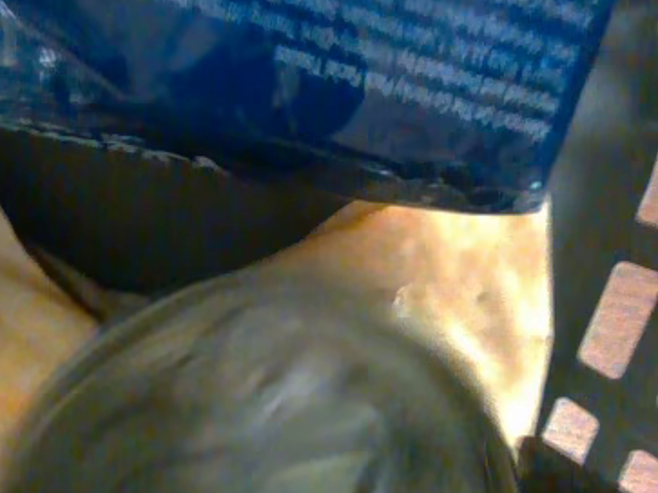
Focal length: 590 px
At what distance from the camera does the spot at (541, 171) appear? About 0.077 m.
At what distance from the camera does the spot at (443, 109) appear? About 0.072 m.
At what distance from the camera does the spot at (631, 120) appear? About 0.141 m.
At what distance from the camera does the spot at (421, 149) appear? About 0.073 m.
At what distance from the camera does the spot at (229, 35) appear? About 0.066 m.
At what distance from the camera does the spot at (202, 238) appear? About 0.128 m.
